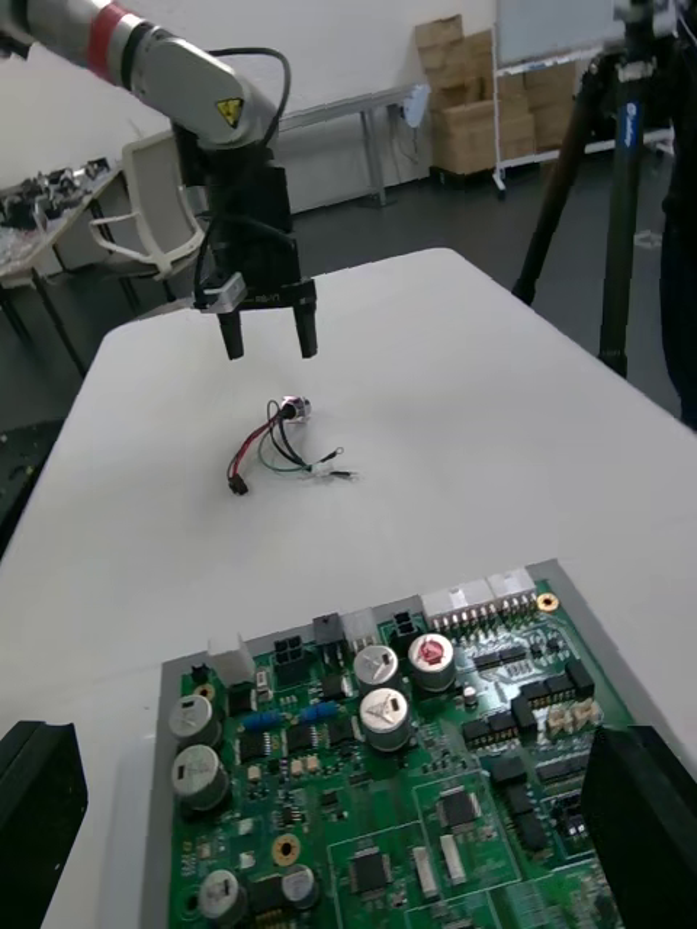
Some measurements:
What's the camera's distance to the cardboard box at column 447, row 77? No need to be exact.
roughly 424 cm
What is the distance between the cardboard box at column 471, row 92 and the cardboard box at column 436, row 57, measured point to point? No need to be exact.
roughly 37 cm
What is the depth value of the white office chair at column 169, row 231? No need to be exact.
roughly 288 cm
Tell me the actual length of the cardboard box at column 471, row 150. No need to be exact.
roughly 50 cm
